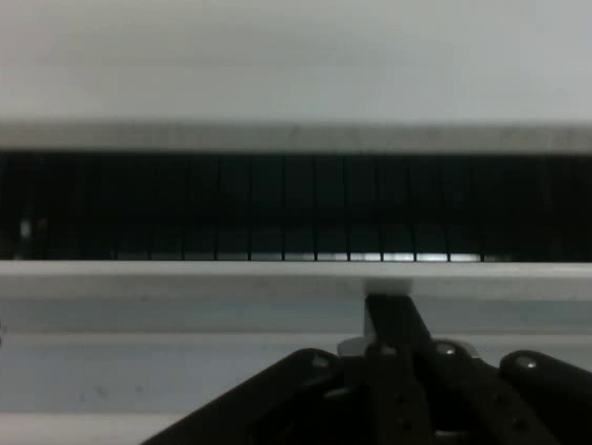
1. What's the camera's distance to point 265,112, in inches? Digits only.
7.2
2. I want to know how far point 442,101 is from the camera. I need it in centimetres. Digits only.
18.7
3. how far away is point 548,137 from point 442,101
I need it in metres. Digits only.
0.033
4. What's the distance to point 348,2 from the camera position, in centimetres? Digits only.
20.0
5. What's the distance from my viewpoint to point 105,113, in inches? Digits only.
7.2
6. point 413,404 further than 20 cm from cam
No.
